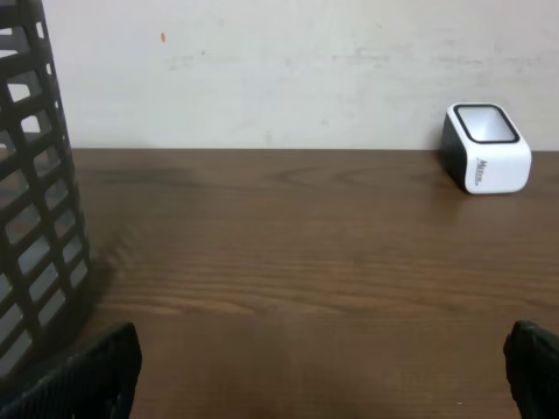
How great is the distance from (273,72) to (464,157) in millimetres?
294

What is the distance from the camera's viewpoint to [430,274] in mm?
351

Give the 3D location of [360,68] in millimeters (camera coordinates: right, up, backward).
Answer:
(119, 207, -543)

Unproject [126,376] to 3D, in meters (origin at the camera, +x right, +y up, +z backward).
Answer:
(-0.037, -0.041, -0.097)

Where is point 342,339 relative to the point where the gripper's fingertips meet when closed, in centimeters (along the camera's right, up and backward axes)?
(4.1, -6.9, -20.0)

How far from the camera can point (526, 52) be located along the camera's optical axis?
514mm

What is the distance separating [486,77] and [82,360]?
618 mm

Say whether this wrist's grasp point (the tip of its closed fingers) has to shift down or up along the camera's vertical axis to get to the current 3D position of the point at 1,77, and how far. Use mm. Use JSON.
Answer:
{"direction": "up", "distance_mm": 104}

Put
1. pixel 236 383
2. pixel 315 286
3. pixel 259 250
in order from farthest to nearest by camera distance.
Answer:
pixel 259 250 → pixel 315 286 → pixel 236 383

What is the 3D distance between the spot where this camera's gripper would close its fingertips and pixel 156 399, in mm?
214

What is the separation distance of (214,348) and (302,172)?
0.998ft

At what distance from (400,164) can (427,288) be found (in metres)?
0.263

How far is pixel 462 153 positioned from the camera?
0.465 m

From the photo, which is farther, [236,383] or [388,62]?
[388,62]

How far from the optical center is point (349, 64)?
0.542m

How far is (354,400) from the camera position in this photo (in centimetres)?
25.1

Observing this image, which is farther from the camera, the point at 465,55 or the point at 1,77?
the point at 465,55

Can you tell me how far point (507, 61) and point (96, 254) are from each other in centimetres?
59.5

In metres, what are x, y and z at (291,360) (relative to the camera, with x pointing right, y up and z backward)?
(0.010, -0.112, -0.282)

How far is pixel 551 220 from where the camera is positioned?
1.368ft

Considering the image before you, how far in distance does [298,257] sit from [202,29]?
358 mm

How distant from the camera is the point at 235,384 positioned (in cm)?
26.9

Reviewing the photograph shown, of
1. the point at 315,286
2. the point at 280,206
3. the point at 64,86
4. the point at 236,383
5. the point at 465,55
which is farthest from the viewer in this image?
the point at 64,86

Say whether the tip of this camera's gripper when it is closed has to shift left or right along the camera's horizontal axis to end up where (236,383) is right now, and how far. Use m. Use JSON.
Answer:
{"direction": "left", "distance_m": 0.039}

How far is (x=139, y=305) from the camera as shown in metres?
0.338

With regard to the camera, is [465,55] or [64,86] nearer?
[465,55]

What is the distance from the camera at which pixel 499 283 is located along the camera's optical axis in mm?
334
